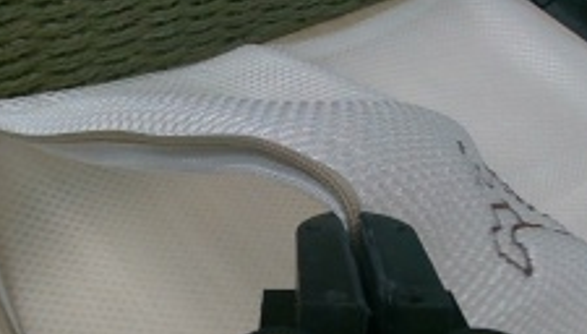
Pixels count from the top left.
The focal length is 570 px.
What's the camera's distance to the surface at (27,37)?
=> 263 mm
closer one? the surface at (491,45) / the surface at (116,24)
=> the surface at (116,24)
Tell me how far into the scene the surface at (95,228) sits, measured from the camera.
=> 258 mm
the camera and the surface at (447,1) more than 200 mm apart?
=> yes
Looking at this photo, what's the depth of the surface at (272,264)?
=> 265 mm
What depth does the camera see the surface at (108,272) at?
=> 248 mm
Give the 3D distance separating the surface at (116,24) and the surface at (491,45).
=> 251 mm
